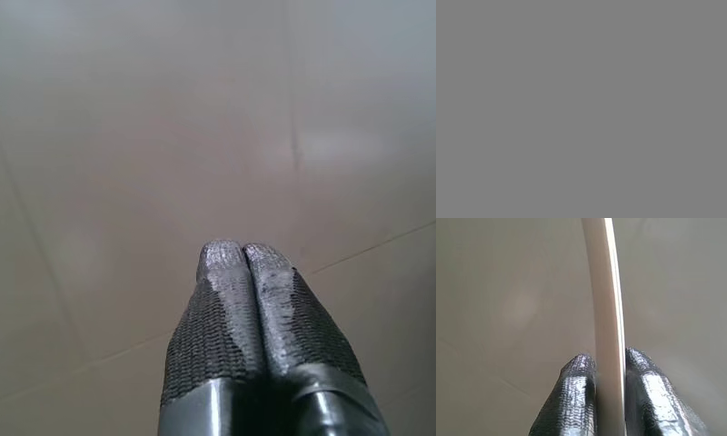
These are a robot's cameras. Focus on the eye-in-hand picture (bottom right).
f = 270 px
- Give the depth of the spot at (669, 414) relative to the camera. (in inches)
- The depth is 2.3 in.
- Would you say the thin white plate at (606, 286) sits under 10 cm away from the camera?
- yes
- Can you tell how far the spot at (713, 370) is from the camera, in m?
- Approximately 0.238 m.
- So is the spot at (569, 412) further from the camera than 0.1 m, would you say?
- no
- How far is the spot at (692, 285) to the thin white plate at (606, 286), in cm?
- 16.6 cm or so.
